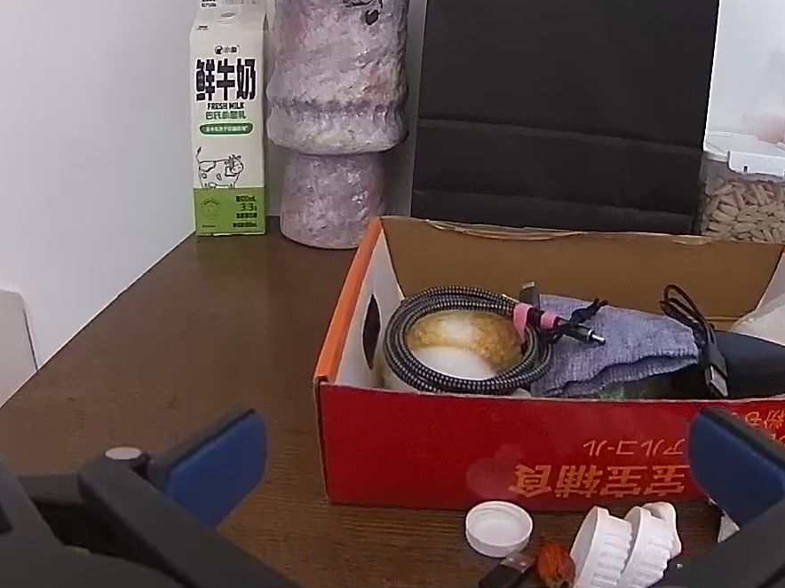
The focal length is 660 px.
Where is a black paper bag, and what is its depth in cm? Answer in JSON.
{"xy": [570, 26], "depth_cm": 54.1}
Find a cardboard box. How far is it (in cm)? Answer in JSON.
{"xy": [422, 450], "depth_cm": 28.3}
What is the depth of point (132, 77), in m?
0.67
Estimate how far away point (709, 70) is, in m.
0.53
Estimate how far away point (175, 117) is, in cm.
68.6
